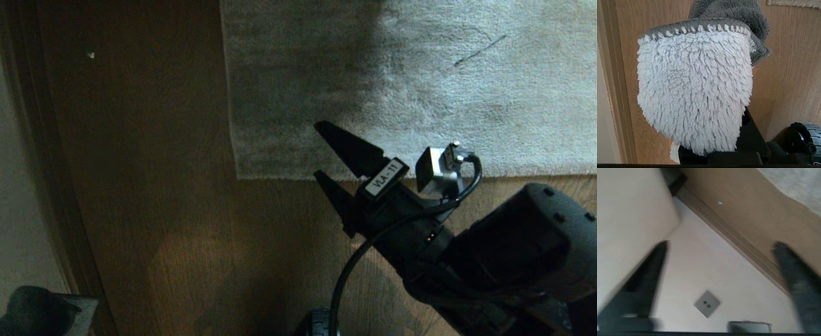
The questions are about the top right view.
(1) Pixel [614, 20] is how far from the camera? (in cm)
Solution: About 39.5 cm
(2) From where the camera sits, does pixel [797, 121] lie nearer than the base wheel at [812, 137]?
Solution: Nope
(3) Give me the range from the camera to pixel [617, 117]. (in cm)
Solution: About 45.6 cm
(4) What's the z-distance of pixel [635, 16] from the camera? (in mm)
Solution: About 406 mm
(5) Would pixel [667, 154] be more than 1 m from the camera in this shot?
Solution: Nope
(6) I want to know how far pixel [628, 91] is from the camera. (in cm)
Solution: About 49.1 cm
